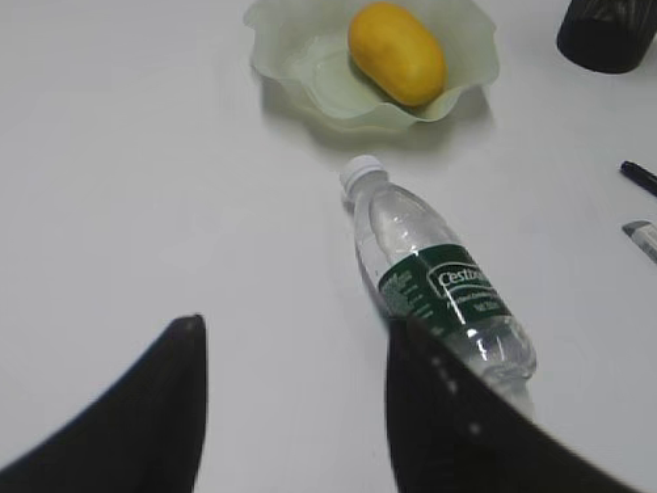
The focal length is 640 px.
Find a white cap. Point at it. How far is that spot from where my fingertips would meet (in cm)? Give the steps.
Where the fingertips would meet: pixel (293, 360), depth ≈ 12.0 cm
White cap: pixel (363, 164), depth ≈ 44.9 cm
Ahead = object depth - fingertip depth = 44.9 - 12.0 = 32.9 cm
Right of the fingertips ≈ 5.6 cm
Down from the fingertips ≈ -5.0 cm
Straight-line distance = √(ahead² + right² + down²) = √(32.9² + 5.6² + (-5.0)²) = 33.7 cm
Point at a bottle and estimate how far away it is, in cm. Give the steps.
Pixel: (418, 265)
Edges: (346, 167), (507, 392)
Apparent size = √((507 - 346)² + (392 - 167)²) = 277 px
True size ≈ 17.8 cm
Depth = focal length · true size / apparent size = 640 · 17.8 / 277 = 41.1 cm
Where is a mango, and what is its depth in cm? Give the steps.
Pixel: (392, 46)
Edges: (373, 80), (423, 26)
Apparent size = √((423 - 373)² + (80 - 26)²) = 74 px
True size ≈ 6.0 cm
Depth = focal length · true size / apparent size = 640 · 6.0 / 74 = 51.9 cm
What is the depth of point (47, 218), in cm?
45.4
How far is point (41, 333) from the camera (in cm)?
39.2
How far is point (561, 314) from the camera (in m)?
0.411
